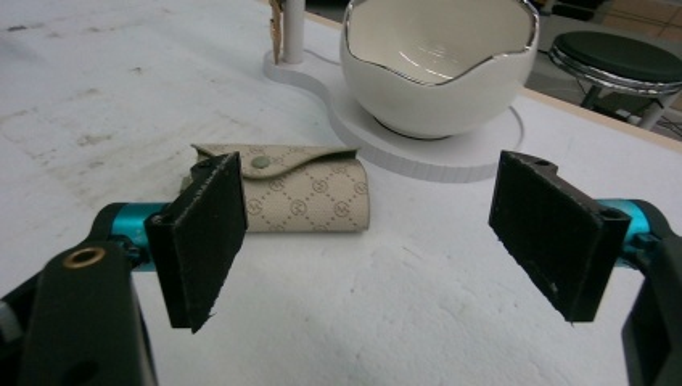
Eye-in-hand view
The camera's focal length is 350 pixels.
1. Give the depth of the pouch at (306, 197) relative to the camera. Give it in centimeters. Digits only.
19.6
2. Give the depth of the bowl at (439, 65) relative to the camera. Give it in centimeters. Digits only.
29.2
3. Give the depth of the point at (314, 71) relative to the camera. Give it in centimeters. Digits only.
33.2
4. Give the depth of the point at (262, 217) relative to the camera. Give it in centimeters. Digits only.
19.1
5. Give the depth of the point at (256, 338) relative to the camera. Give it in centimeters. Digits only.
15.8
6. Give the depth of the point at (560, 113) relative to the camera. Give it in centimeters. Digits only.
35.1
